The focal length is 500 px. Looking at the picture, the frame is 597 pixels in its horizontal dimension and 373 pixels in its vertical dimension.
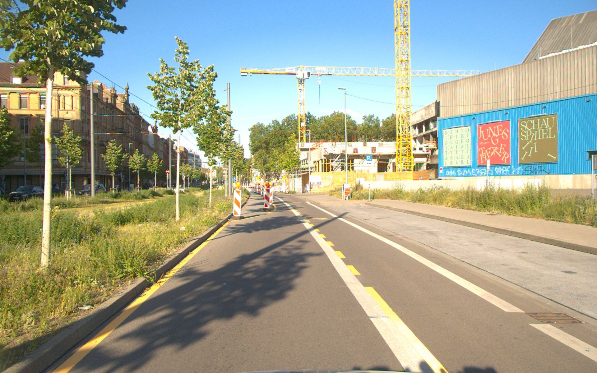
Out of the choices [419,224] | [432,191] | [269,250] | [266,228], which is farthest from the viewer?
[432,191]

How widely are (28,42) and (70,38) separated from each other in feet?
2.61

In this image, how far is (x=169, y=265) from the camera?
8.87 m

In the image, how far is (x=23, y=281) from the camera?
5.96 metres

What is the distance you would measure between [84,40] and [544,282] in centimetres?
792

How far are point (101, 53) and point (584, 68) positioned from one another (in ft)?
230

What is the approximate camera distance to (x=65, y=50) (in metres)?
7.26

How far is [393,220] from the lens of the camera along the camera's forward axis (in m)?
20.6

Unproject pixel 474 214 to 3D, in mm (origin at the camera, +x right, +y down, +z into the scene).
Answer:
(7004, 1187, 20510)

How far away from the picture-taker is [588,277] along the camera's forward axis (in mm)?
8223

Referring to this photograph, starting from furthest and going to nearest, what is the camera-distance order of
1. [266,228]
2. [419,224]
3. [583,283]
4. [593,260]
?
[419,224], [266,228], [593,260], [583,283]

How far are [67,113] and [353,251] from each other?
3132 inches

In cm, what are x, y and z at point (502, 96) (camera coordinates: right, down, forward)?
(3027, -1260, 7613)

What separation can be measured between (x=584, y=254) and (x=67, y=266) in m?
9.91

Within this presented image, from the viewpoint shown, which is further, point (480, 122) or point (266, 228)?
point (480, 122)

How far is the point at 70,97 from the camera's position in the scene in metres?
79.9

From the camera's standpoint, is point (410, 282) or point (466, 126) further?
point (466, 126)

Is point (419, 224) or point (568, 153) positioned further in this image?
point (568, 153)

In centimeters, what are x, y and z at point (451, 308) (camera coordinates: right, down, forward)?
(190, 153, 645)

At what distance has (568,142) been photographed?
45994 millimetres

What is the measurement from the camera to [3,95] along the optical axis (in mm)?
77944

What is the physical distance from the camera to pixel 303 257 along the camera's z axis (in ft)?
34.3

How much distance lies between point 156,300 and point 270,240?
23.3 feet
